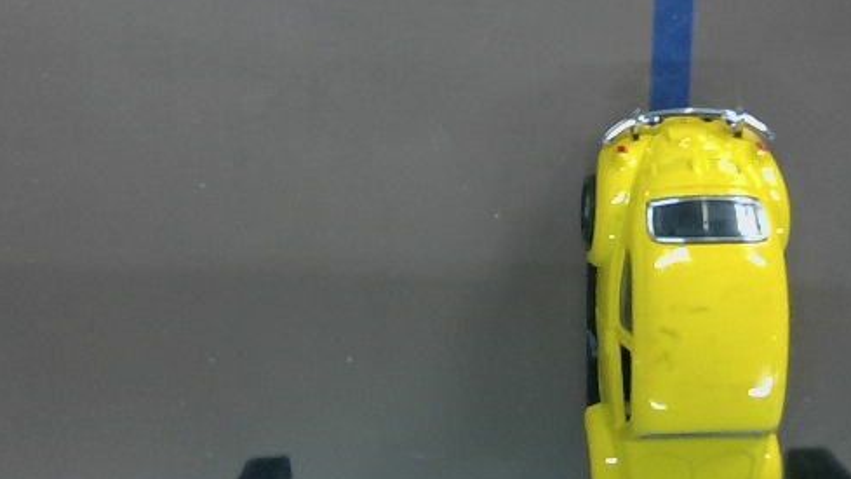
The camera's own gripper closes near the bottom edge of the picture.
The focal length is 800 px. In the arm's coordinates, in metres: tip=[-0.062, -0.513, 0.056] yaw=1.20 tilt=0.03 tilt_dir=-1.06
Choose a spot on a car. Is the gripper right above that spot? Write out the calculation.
Car: pixel (684, 201)
Where the gripper would land: (523, 370)
Error right in the image ≈ 0.036 m
Error up in the image ≈ 0.051 m
Image right, in the arm's axes = (cos(yaw), sin(yaw)) = (cos(1.20), sin(1.20)) = (0.362, 0.932)
Image up, in the arm's axes = (-sin(yaw), cos(yaw)) = (-0.932, 0.362)
Move = error right × image right + error up × image up = 0.036 × (0.362, 0.932) + 0.051 × (-0.932, 0.362) = (-0.035, 0.052) m
Goal = tip + move = (-0.062, -0.513) + (-0.035, 0.052) = (-0.097, -0.461) m
Length of the move = √((-0.035)² + 0.052²) = 0.063 m
Lined up (within 0.02 m)? 0.063 ≥ 0.02, so no
